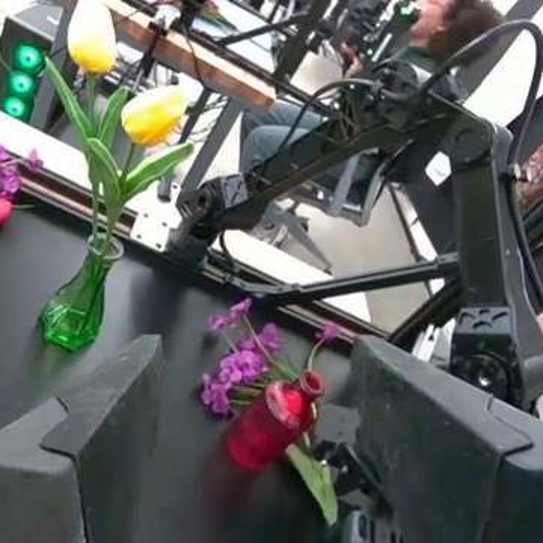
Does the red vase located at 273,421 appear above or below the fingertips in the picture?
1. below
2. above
1. below
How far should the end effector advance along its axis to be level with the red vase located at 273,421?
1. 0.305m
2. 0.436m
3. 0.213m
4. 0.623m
1. 0.305m
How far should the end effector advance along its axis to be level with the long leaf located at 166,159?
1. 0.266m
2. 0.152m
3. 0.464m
1. 0.266m
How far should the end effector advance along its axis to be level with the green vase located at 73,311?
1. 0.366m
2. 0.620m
1. 0.366m
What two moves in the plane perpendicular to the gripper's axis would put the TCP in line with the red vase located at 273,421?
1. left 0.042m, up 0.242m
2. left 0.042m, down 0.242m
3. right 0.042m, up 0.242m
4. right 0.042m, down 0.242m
4. right 0.042m, down 0.242m
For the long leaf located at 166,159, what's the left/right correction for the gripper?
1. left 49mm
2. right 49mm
1. left 49mm
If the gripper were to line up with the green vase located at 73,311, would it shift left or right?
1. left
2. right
1. left
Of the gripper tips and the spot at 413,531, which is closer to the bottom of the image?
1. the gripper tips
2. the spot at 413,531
2. the spot at 413,531
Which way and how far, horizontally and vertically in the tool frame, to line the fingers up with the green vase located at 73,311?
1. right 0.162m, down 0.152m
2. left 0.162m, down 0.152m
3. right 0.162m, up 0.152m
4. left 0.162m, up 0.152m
2. left 0.162m, down 0.152m
